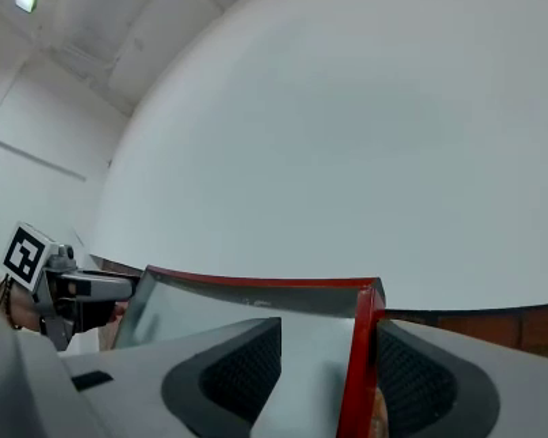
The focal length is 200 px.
Question: What's the distance between the surface at (457, 238) and the surface at (147, 150) (mm)? Digits only.
Answer: 953

Question: How far is the surface at (516, 221) from me, looking through this camera (mm)? Digits only.
Answer: 80

Question: Work out how far the surface at (390, 221) is from the camera's viewpoint. In mm, please. Digits only.
Answer: 146

Question: Can you tell if the surface at (457, 238) is closer to the camera than the surface at (147, 150)?
Answer: Yes

Question: whats closer to the camera the surface at (244, 104) or the surface at (180, 136)
Answer: surface at (244, 104)

Question: What's the depth to the surface at (484, 195) (mm)? Digits only.
Answer: 99

Question: Between the surface at (244, 104) and the surface at (484, 195), what's the distance (mm)? Digits only.
Answer: 394

Question: Distance of the surface at (390, 221) relative to the surface at (516, 221) (mm)? Digits only.
Answer: 98

